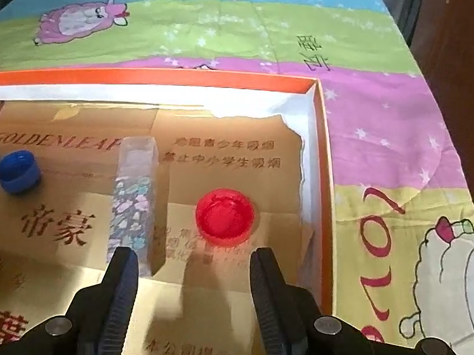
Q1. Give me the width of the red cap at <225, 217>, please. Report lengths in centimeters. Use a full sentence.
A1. The red cap at <225, 217> is roughly 3.1 centimeters across.

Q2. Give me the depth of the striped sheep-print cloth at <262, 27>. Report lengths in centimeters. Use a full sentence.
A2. The z-distance from the camera to the striped sheep-print cloth at <262, 27> is 33.3 centimeters.

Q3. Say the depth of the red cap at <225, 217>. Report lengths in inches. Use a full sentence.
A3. Seen from the camera, the red cap at <225, 217> lies at a depth of 7.3 inches.

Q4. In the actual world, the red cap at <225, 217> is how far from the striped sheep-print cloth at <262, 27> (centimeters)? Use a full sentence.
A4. The red cap at <225, 217> and the striped sheep-print cloth at <262, 27> sit about 22.4 centimeters from each other.

